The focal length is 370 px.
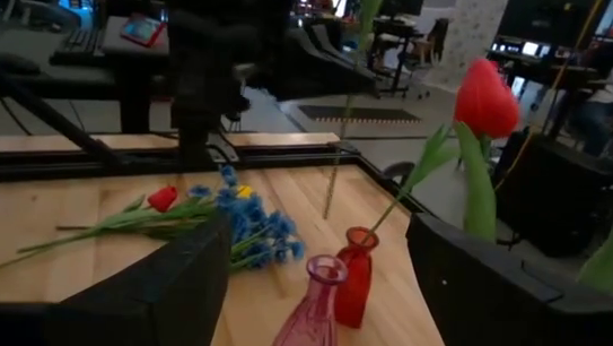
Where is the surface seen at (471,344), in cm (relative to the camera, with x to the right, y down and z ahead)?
(3.5, 3.6, 7.9)

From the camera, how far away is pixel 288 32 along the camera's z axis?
27.8 cm

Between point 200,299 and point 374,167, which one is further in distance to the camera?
point 374,167

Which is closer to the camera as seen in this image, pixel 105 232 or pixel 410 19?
pixel 105 232

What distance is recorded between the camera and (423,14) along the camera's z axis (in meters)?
4.879

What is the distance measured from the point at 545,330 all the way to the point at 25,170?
2.282ft

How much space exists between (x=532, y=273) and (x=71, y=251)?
512 mm

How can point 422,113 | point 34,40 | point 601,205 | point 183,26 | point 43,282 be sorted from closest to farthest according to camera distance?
1. point 183,26
2. point 43,282
3. point 34,40
4. point 601,205
5. point 422,113

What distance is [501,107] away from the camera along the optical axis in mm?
188

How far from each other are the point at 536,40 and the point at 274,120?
2.136 m

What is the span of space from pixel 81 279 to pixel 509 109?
454mm

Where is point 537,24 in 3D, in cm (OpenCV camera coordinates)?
(159.3, -102.5, 255.6)

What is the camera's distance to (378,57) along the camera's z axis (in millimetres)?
4894

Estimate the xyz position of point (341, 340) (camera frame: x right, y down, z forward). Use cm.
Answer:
(3.8, 18.5, 40.8)

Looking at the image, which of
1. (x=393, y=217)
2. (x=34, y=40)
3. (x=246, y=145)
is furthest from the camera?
(x=34, y=40)

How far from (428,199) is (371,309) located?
2.230m

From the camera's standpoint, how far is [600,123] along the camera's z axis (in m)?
2.553

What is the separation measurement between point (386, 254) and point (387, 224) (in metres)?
0.085

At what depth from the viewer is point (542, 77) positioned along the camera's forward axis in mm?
2597

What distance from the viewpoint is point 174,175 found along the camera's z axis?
0.651 meters

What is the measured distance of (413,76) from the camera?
5159 millimetres

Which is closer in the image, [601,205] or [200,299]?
[200,299]

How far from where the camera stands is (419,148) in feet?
11.079
